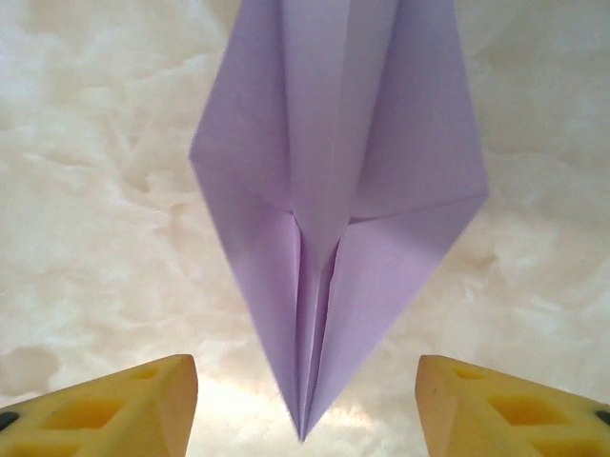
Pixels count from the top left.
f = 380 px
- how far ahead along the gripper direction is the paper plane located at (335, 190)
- Around 2.7 in to go.
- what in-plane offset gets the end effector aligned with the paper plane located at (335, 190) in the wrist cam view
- Jog 0.4 in to the right and 0.9 in up.
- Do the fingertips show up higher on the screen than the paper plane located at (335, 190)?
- No.
